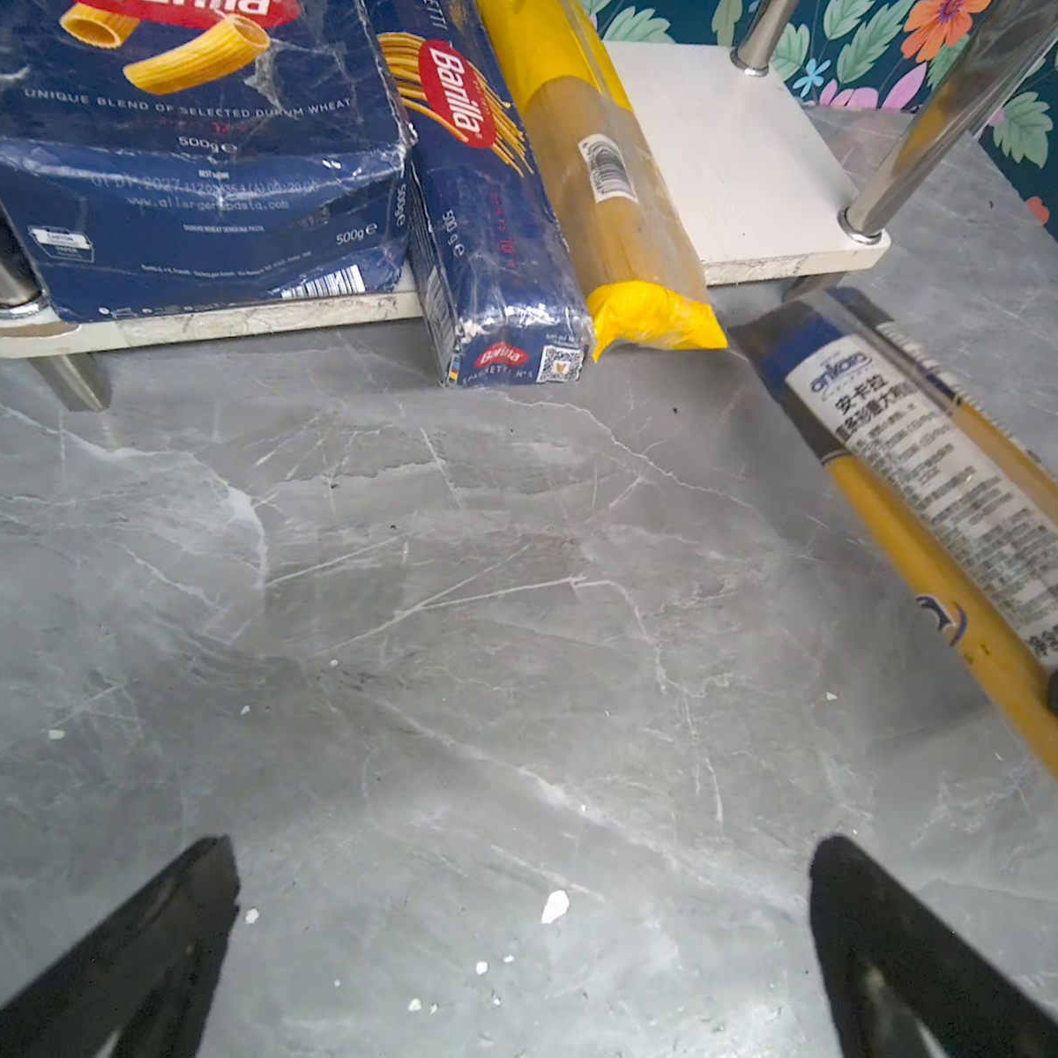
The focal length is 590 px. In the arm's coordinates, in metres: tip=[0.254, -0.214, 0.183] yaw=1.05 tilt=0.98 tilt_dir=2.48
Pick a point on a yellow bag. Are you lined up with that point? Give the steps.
Yellow bag: pixel (629, 244)
Spot straight below the gripper: (433, 881)
Gap right in the picture ~ 0.061 m
Gap up in the picture ~ 0.237 m
Picture right, in the arm's axes = (cos(yaw), sin(yaw)) = (cos(1.05), sin(1.05)) = (0.498, 0.867)
Picture up, in the arm's axes = (-sin(yaw), cos(yaw)) = (-0.867, 0.498)
Move = gap right * picture right + gap up * picture up = 0.061 * (0.498, 0.867) + 0.237 * (-0.867, 0.498) = (-0.175, 0.171) m
New position = tip + move = (0.254, -0.214) + (-0.175, 0.171) = (0.079, -0.043) m
Distance to move = sqrt((-0.175)**2 + 0.171**2) = 0.245 m
Lined up (within 0.02 m)? 0.245 >= 0.02, so no
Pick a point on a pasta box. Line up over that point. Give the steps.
Pasta box: pixel (188, 137)
Spot straight below the gripper: (433, 881)
Gap right in the picture ~ -0.111 m
Gap up in the picture ~ 0.214 m
Picture right, in the arm's axes = (cos(yaw), sin(yaw)) = (cos(1.05), sin(1.05)) = (0.498, 0.867)
Picture up, in the arm's axes = (-sin(yaw), cos(yaw)) = (-0.867, 0.498)
Move = gap right * picture right + gap up * picture up = -0.111 * (0.498, 0.867) + 0.214 * (-0.867, 0.498) = (-0.241, 0.010) m
New position = tip + move = (0.254, -0.214) + (-0.241, 0.010) = (0.013, -0.204) m
Distance to move = sqrt((-0.241)**2 + 0.010**2) = 0.241 m
Lined up before the move (within 0.02 m)? 0.241 >= 0.02, so no
